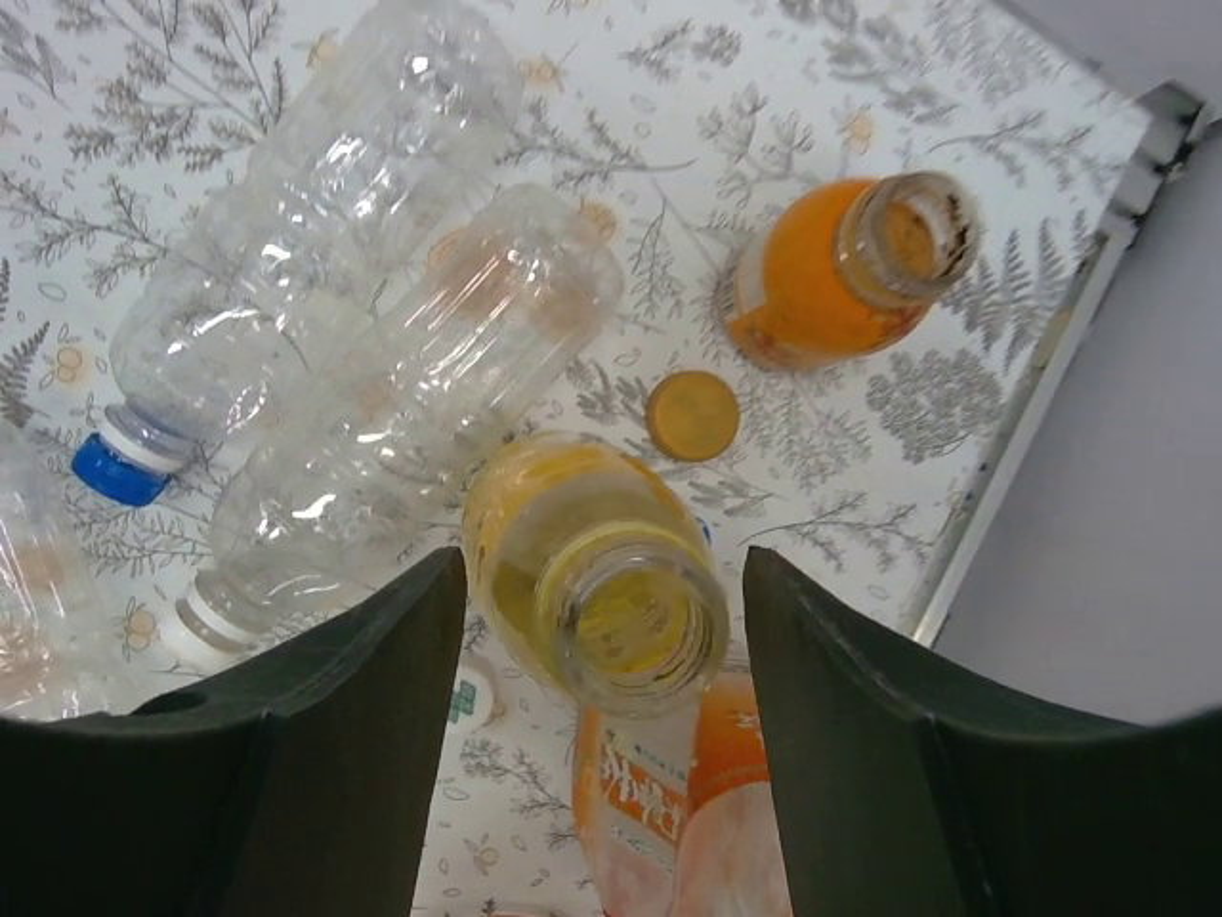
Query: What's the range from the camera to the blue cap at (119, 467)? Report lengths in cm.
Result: approximately 26.2 centimeters
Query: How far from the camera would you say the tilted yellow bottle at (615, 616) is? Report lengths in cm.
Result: approximately 16.1 centimeters
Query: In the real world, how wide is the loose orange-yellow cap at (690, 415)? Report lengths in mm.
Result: approximately 41 millimeters
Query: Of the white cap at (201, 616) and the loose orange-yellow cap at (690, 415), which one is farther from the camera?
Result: the loose orange-yellow cap
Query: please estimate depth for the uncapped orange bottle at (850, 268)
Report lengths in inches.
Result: approximately 9.4 inches
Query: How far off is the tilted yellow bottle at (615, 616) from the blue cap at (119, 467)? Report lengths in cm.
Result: approximately 20.4 centimeters
